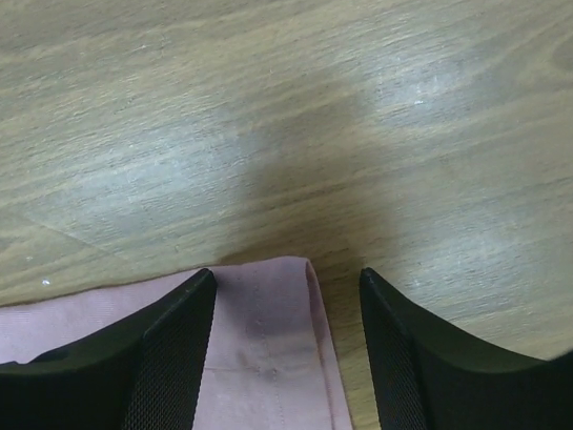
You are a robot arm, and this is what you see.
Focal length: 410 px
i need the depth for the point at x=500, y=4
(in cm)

13

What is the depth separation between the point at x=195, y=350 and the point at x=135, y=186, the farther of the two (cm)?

3

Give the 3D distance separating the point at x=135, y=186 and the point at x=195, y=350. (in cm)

7

